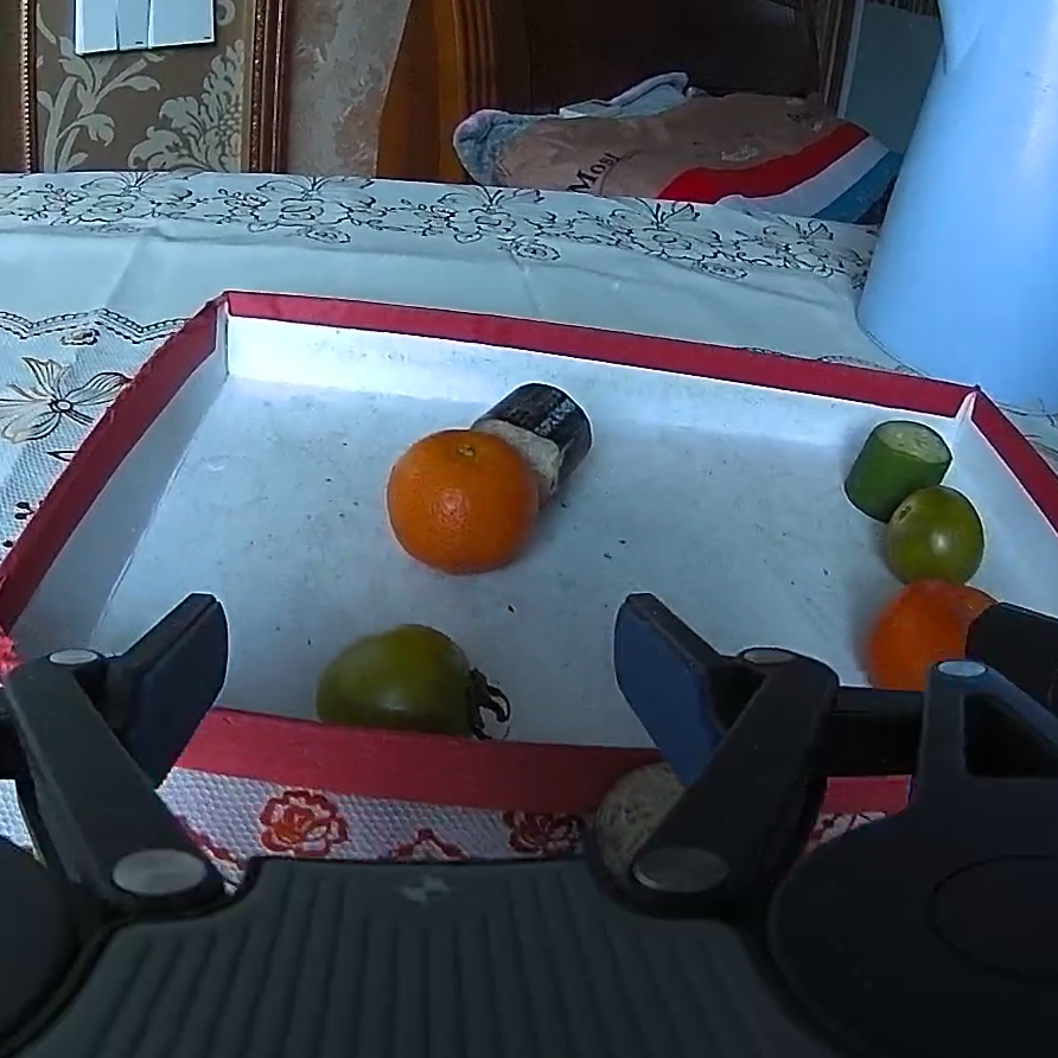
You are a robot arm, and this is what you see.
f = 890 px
Nudge the green tomato at pixel column 936, row 537 a little rightward in the picture: are the orange at pixel column 461, row 495 and the green tomato at pixel column 936, row 537 then further apart or closer together?
Further apart.
If the green tomato at pixel column 936, row 537 were turned to face the orange at pixel column 461, row 495, would it be facing to the left or right in the photo?
Left.
If the picture were mirrored top-to-bottom, would the green tomato at pixel column 936, row 537 then sit nearer the top edge than the light blue kettle at pixel column 1008, row 237?
Yes.
If an ultrasonic sensor beside the lens pinged both, which echo would return last: the light blue kettle at pixel column 1008, row 237 or the green tomato at pixel column 936, row 537?
The light blue kettle.
